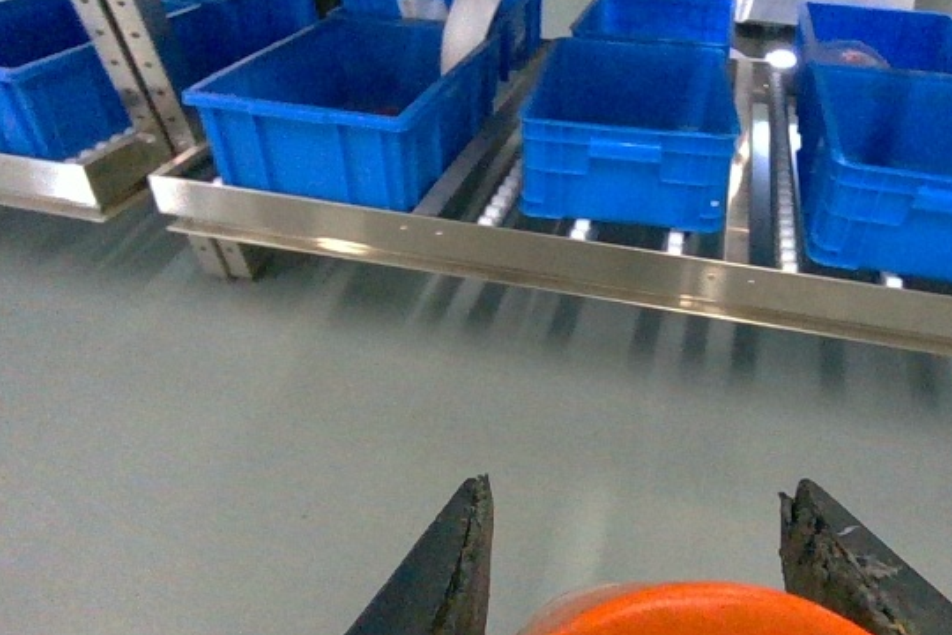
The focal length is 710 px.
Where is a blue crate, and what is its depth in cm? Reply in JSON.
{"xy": [632, 171], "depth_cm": 104.5}
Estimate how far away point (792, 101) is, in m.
1.595
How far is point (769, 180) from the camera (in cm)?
133.2
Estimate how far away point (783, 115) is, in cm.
151.5
